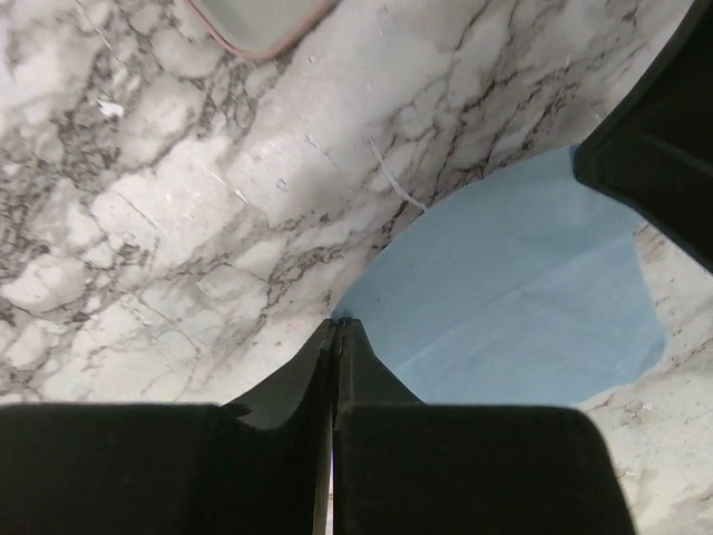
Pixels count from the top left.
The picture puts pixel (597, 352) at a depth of 210 millimeters.
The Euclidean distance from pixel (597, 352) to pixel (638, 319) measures 24 millimeters.
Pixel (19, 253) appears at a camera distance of 185 millimeters.
